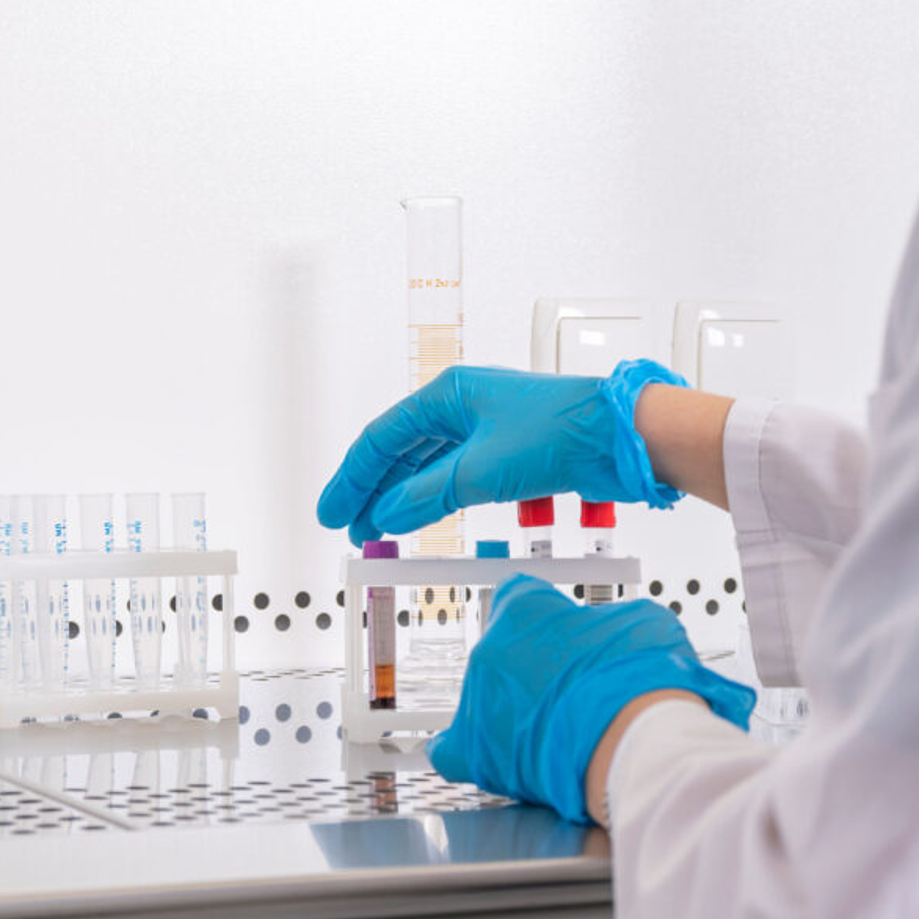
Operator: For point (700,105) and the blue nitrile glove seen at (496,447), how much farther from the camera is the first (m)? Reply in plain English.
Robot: Estimated 0.43 m.
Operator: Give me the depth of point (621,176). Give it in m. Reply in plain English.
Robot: 1.45 m, roughly.
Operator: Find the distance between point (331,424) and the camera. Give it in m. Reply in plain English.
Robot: I'd estimate 1.37 m.
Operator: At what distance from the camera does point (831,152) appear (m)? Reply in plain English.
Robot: Depth: 1.49 m.
